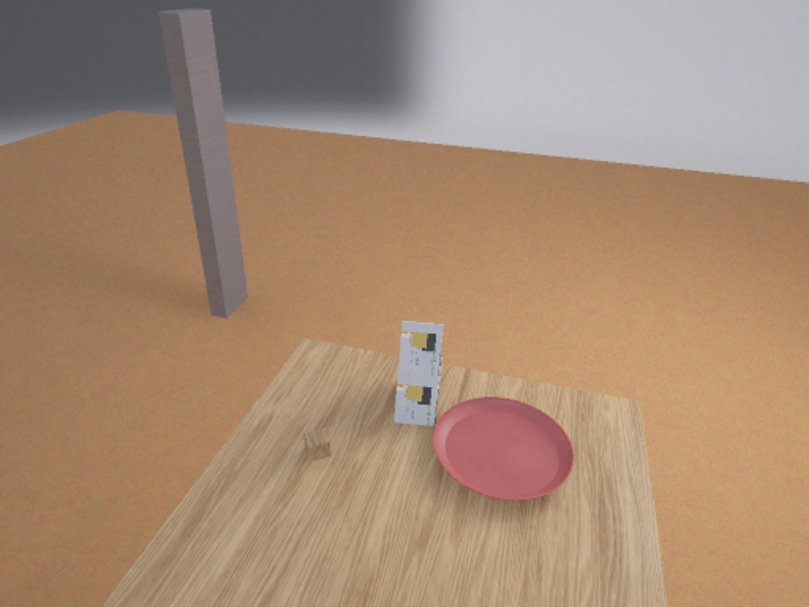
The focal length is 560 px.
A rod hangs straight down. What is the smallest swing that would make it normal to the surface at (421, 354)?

~62 deg

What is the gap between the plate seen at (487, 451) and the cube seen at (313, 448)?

~0.155 m

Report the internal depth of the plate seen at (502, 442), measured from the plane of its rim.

~0.015 m

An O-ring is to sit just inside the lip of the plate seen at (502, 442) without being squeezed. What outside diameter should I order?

~0.209 m

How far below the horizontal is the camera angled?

~31 deg

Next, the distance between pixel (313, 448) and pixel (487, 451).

~0.265 m

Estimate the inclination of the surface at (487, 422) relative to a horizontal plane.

~0 deg

